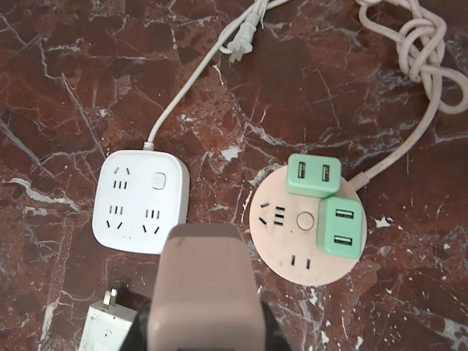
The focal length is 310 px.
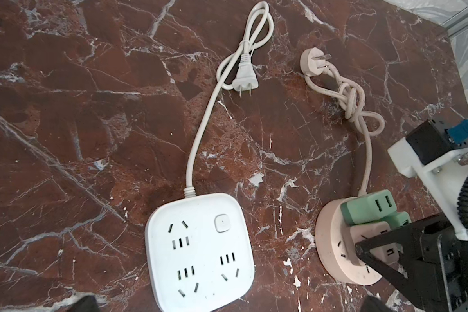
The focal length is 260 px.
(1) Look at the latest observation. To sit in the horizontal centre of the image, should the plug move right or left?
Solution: Left
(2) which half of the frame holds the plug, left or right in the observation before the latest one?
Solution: Right
